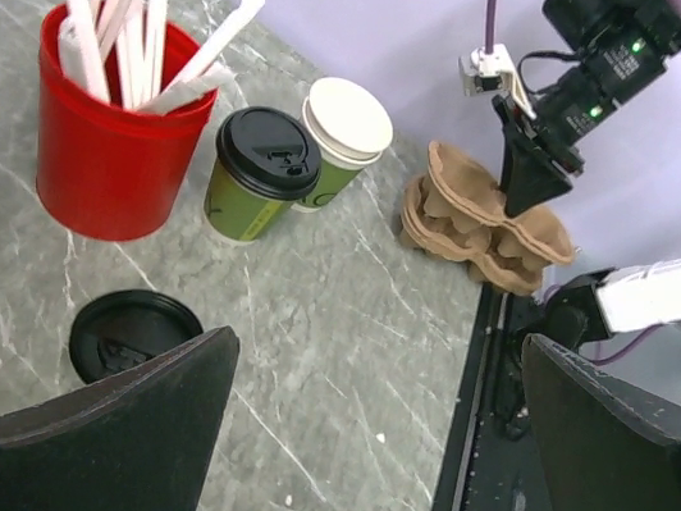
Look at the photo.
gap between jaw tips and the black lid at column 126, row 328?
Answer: roughly 309 millimetres
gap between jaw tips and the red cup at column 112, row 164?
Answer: roughly 294 millimetres
